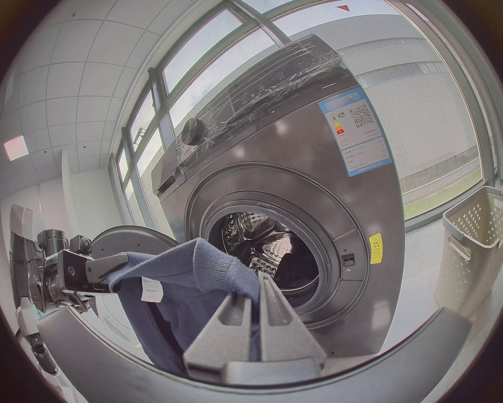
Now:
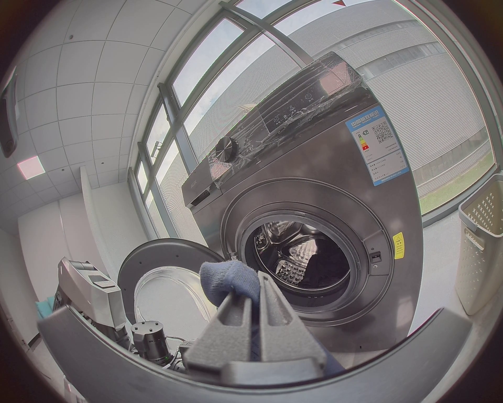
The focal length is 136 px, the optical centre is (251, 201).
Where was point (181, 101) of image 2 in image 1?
[169, 88]
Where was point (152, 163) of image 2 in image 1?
[134, 150]
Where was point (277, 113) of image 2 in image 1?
[245, 92]
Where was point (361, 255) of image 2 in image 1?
[331, 257]
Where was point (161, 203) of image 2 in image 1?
[141, 194]
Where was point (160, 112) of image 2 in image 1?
[147, 98]
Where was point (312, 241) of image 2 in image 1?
[286, 239]
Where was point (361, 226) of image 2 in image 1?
[332, 223]
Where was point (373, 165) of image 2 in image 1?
[348, 152]
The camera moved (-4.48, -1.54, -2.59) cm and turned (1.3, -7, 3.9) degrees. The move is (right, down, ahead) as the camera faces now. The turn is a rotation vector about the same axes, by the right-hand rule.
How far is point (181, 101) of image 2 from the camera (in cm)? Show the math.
Match in image 1: (169, 88)
Lens distortion: too large to triangulate
Depth ~ 146.3 cm
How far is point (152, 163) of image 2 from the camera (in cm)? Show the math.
Match in image 1: (134, 150)
Lens distortion: too large to triangulate
Depth ~ 229.4 cm
